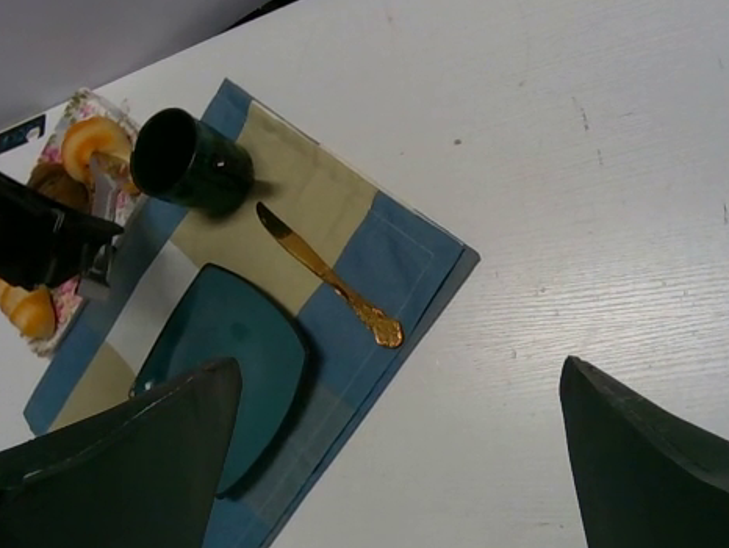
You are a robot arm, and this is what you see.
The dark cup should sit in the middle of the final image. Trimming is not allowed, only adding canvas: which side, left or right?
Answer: Left.
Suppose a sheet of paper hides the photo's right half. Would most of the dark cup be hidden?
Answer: No.
